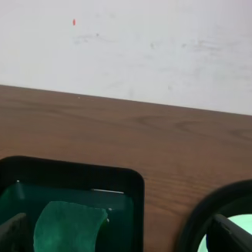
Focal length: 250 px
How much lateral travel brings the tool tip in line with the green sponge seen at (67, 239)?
5.1 cm left or so.

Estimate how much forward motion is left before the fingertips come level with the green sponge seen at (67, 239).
10.2 cm forward.

